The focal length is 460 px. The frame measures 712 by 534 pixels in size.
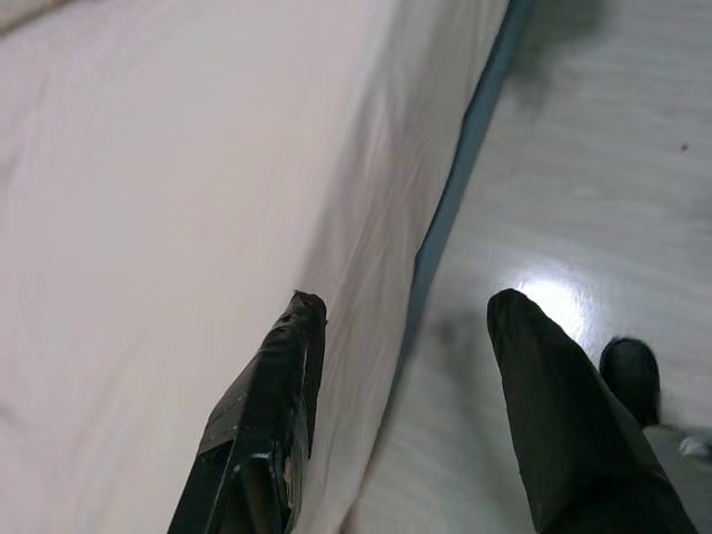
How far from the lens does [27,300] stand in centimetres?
39.9

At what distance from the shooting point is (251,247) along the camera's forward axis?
1.067ft

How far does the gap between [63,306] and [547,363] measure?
41.7cm

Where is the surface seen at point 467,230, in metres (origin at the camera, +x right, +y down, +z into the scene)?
(0.169, -0.058, 0.723)

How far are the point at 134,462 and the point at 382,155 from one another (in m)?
0.299

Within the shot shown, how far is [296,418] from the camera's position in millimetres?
75

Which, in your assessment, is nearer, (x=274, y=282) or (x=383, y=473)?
(x=274, y=282)

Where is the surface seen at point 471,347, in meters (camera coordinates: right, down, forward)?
(0.169, 0.124, 0.700)

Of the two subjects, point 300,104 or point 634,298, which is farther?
point 634,298

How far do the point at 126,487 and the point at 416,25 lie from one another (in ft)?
1.338

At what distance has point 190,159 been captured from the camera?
35.2 cm

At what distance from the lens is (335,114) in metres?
0.314

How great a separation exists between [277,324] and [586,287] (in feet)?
2.148

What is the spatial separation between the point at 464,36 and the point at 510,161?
359 mm

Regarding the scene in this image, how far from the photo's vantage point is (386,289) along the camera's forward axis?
1.407 ft

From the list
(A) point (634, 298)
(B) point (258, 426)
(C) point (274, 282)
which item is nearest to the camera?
(B) point (258, 426)

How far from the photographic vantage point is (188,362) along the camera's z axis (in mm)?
334

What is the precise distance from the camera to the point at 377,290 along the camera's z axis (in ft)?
1.349

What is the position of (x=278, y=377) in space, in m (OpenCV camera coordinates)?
(-0.014, 0.018, 0.075)

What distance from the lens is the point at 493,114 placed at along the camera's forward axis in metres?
0.748

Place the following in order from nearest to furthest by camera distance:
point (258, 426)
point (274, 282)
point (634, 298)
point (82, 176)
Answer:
point (258, 426) < point (274, 282) < point (82, 176) < point (634, 298)

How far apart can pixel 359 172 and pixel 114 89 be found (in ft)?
0.783
